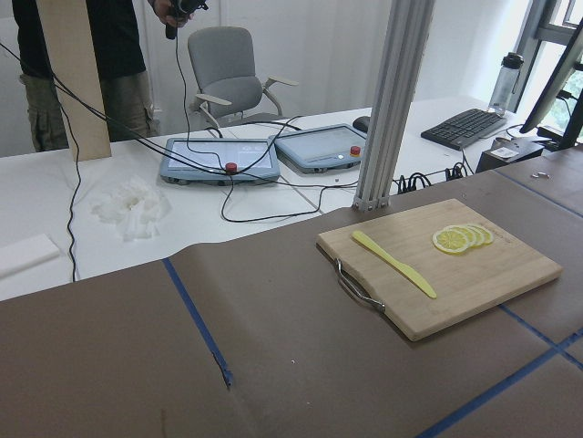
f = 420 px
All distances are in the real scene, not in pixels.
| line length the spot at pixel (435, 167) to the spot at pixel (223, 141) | 62 centimeters |
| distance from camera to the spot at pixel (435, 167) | 125 centimeters |
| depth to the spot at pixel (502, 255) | 70 centimeters |
